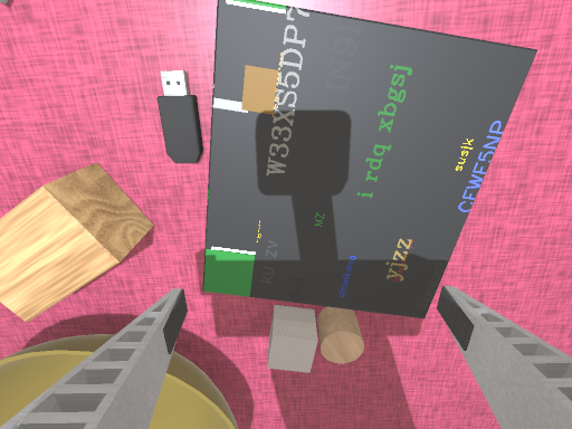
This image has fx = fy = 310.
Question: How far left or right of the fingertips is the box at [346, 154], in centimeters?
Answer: right by 1.7

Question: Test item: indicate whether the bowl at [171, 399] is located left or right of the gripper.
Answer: left

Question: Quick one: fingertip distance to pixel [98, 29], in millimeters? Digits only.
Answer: 168

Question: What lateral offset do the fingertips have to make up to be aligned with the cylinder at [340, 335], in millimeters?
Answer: right by 27

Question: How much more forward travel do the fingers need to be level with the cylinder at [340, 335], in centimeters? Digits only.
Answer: 6.6

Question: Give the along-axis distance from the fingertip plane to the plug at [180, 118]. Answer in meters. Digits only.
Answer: 0.086

